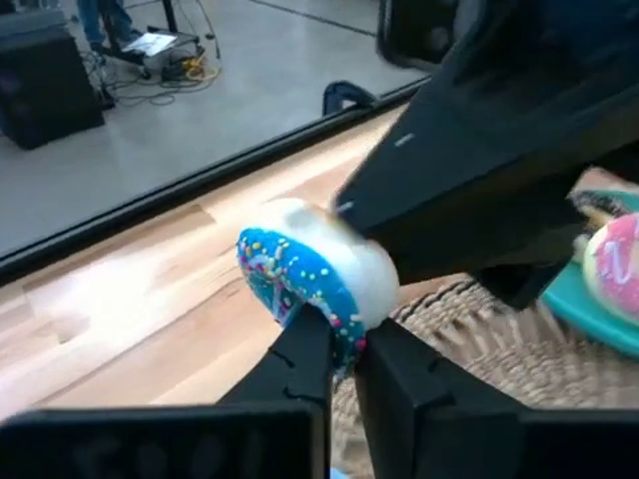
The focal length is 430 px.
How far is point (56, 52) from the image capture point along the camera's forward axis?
2.23 meters

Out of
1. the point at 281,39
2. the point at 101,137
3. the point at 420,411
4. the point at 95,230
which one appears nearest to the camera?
the point at 420,411

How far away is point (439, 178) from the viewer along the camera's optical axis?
9.4 cm

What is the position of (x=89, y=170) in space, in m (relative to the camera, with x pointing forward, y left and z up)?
(2.165, 1.177, 0.351)

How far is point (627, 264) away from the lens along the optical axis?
31.0 cm

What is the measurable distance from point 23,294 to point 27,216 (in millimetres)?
1872

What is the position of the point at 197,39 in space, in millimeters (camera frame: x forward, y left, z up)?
(3195, 912, 1499)

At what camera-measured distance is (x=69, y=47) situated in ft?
7.41

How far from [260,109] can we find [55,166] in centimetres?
117.6

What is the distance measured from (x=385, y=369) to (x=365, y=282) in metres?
0.02

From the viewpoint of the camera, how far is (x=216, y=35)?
141.72 inches

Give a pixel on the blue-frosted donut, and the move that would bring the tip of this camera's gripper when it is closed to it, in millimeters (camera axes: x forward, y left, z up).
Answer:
(310, 277), offset (-19, 9, 12)

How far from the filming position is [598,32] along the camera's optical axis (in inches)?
3.45

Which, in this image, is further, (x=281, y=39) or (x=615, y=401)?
(x=281, y=39)

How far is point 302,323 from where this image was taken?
8.9cm

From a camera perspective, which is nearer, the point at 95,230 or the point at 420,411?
the point at 420,411

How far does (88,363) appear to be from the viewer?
0.31 m

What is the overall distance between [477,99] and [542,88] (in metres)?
0.01
